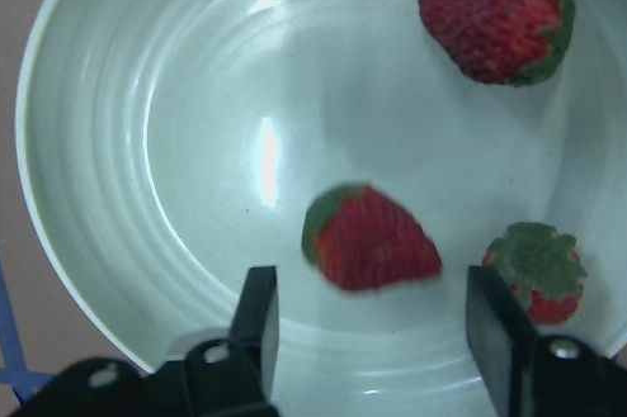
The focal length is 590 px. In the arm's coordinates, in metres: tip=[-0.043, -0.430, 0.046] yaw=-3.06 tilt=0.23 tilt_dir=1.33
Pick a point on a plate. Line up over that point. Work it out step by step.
Plate: pixel (232, 60)
Where the gripper would land: (376, 244)
Error right in the picture ≈ -0.043 m
Error up in the picture ≈ 0.056 m
Picture right, in the arm's axes = (cos(yaw), sin(yaw)) = (cos(-3.06), sin(-3.06)) = (-0.997, -0.082)
Picture up, in the arm's axes = (-sin(yaw), cos(yaw)) = (0.082, -0.997)
Move = error right · picture right + error up · picture up = -0.043 · (-0.997, -0.082) + 0.056 · (0.082, -0.997) = (0.047, -0.052) m
New position = tip + move = (-0.043, -0.430) + (0.047, -0.052) = (0.004, -0.482) m
Length of the move = √(0.047² + (-0.052)²) = 0.070 m
Lined up already (within 0.02 m)? 0.070 ≥ 0.02, so no
